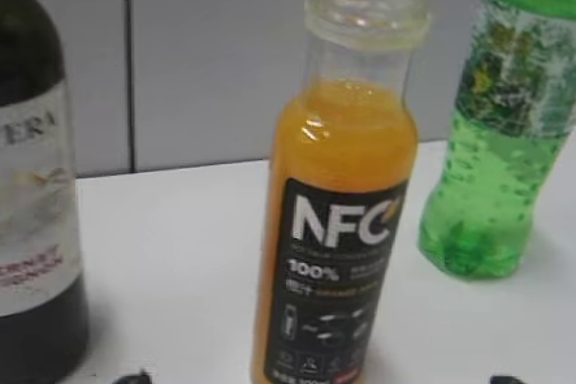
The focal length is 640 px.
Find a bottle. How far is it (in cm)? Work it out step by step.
Position in the image: (346, 136)
Opposite edges: (270, 174), (401, 200)
Span in pixels = √((401 - 270)² + (200 - 174)²) = 134 px
Actual span ≈ 4.8 cm
Depth = focal length × actual span / span in pixels = 640 × 4.8 / 134 = 22.9 cm
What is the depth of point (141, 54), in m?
0.40
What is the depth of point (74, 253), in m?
0.26
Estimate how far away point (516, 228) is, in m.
0.35
